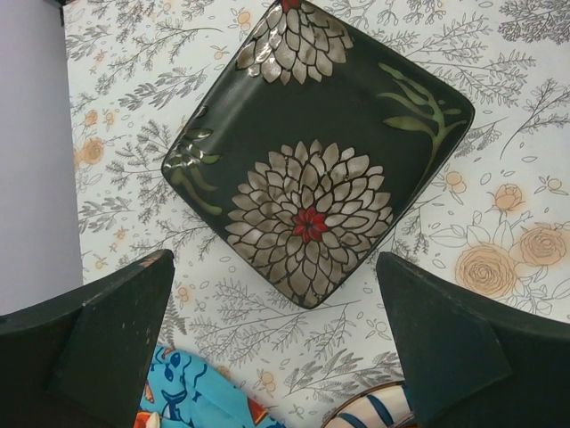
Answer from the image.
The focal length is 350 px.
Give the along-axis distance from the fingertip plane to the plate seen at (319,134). about 15.5 cm
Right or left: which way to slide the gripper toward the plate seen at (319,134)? right
